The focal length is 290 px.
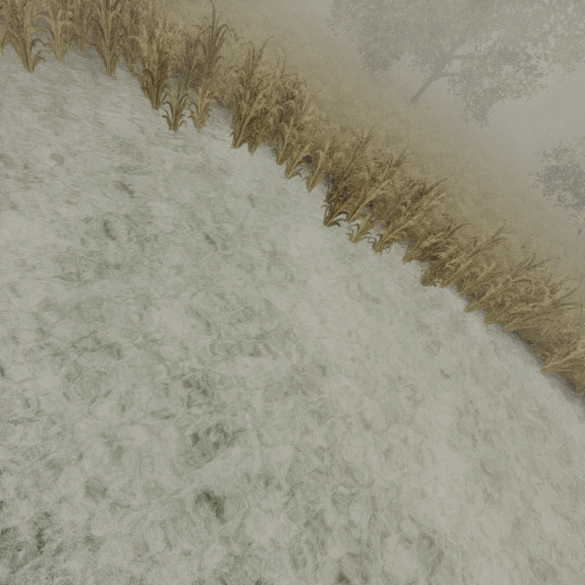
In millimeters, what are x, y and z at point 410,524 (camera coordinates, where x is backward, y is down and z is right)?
(-4328, 3429, 1752)

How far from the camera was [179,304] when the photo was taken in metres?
4.63

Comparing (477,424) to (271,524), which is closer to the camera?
(271,524)

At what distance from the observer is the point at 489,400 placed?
21.5ft

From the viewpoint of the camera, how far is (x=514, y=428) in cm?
641

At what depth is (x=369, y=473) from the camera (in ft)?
14.7

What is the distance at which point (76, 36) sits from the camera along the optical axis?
6.77 metres

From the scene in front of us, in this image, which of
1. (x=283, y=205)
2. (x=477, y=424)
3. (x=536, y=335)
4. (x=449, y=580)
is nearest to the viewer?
(x=449, y=580)

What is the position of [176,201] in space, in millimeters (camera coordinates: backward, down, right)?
(-5844, -1817, -2310)

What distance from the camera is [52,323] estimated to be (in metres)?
3.67

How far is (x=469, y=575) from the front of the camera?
4293mm

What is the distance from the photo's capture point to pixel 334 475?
423 centimetres

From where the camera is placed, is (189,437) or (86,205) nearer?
(189,437)

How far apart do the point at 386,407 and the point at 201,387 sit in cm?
332

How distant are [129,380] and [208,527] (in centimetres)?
194

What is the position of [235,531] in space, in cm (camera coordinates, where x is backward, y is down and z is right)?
(-335, 274, -65)

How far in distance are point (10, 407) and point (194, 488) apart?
6.98 feet

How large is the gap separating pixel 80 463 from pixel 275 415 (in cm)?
234

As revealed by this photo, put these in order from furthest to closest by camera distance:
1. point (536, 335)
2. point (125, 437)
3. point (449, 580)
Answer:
point (536, 335) > point (449, 580) > point (125, 437)

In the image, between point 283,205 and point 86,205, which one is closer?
point 86,205

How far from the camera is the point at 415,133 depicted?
634 inches
